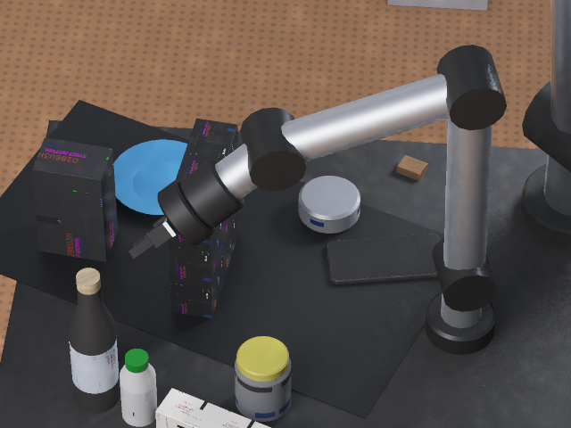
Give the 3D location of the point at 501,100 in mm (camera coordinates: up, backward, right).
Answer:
(136, -3201, 259)

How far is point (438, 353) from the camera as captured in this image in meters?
3.53

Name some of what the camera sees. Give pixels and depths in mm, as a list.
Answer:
- can (329, 204): 3668 mm
- jar (262, 379): 3388 mm

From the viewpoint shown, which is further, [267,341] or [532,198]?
[532,198]

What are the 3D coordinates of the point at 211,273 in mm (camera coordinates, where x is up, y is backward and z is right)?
(-78, -3513, -97)

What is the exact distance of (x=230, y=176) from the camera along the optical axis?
3.29 m

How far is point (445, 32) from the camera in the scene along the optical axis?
5.13 metres

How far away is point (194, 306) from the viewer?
3.56m

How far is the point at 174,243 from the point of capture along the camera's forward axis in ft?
11.41

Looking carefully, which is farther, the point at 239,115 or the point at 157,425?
the point at 239,115

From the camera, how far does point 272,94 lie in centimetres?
501.4

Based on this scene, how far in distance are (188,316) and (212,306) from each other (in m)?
0.04

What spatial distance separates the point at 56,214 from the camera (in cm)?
359.2

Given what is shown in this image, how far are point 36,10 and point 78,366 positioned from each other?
1.88 m

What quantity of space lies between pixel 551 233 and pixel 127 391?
649 mm

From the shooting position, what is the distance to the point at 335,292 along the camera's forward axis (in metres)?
3.60

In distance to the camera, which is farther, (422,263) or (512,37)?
(512,37)

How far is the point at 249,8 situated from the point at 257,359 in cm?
187.4
